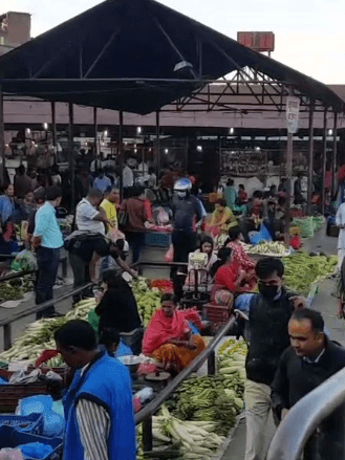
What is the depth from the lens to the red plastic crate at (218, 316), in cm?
922.7
